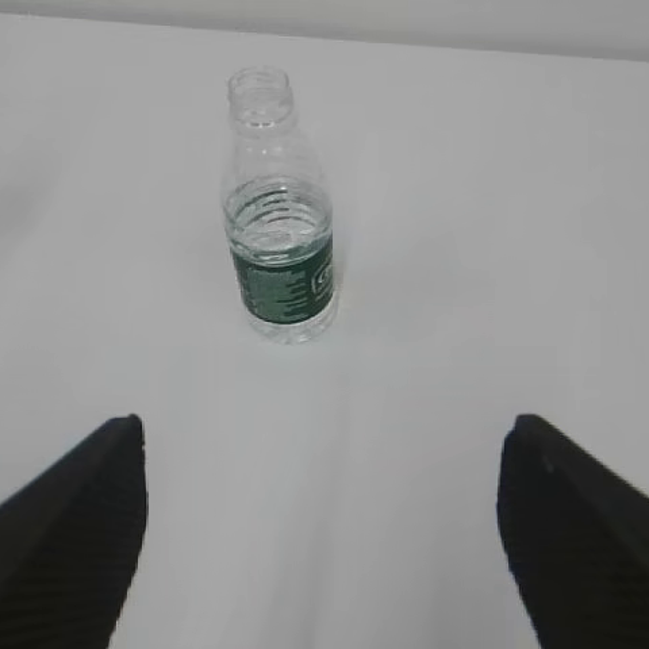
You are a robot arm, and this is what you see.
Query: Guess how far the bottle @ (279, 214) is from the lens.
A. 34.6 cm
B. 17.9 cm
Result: A
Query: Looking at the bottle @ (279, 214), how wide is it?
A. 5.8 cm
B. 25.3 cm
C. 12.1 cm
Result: A
